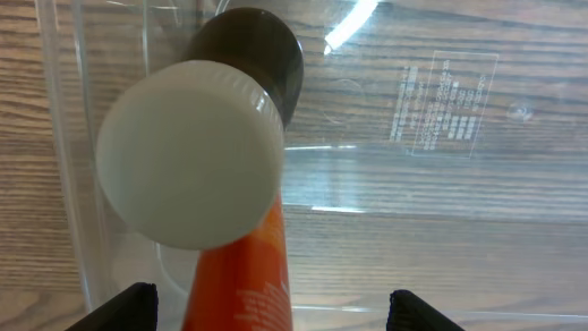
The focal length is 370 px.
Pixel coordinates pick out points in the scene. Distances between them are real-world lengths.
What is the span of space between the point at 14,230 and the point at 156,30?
0.425 feet

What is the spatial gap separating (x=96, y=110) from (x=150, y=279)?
9.5 centimetres

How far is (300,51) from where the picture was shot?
15.9 centimetres

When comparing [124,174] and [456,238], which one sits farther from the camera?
[456,238]

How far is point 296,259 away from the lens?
0.654 feet

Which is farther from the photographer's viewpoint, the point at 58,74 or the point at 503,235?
the point at 503,235

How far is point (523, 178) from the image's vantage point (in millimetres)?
191

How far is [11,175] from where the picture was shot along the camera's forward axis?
6.70 inches

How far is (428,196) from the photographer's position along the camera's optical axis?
191 mm

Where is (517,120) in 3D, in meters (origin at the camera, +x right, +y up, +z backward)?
(0.105, 0.021, -0.180)

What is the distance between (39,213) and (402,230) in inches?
7.41

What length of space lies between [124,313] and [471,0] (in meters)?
0.17

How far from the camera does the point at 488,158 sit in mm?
186

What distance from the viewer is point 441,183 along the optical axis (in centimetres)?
18.9

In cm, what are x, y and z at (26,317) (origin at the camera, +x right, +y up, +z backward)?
(-15.6, -8.9, -20.1)

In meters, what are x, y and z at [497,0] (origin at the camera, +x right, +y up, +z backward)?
(0.085, 0.069, -0.160)

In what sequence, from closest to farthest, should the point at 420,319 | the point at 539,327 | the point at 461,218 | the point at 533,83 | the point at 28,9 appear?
the point at 420,319 → the point at 28,9 → the point at 533,83 → the point at 461,218 → the point at 539,327

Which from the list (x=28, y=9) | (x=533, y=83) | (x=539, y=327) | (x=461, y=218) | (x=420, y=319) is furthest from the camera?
(x=539, y=327)

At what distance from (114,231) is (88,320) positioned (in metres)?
0.13

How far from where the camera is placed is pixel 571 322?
229 mm

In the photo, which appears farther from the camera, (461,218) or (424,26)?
(461,218)

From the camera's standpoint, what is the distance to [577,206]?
7.86 inches

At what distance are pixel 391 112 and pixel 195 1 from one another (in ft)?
0.32
